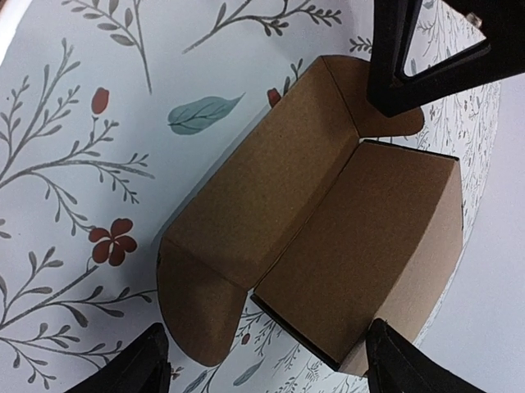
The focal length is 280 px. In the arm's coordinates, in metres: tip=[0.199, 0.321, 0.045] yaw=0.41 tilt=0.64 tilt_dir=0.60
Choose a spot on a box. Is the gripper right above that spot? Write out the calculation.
Box: pixel (340, 228)
Where the gripper would land: (223, 295)
Gap right in the image ≈ 0.054 m
Gap up in the image ≈ 0.023 m
Image right, in the arm's axes = (cos(yaw), sin(yaw)) = (cos(0.41), sin(0.41)) = (0.917, 0.399)
Image up, in the arm's axes = (-sin(yaw), cos(yaw)) = (-0.399, 0.917)
Move = gap right × image right + gap up × image up = 0.054 × (0.917, 0.399) + 0.023 × (-0.399, 0.917) = (0.040, 0.043) m
Target = tip + move = (0.199, 0.321) + (0.040, 0.043) = (0.239, 0.364) m
Length of the move = √(0.040² + 0.043²) = 0.059 m
Lined up (within 0.02 m)? 0.059 ≥ 0.02, so no
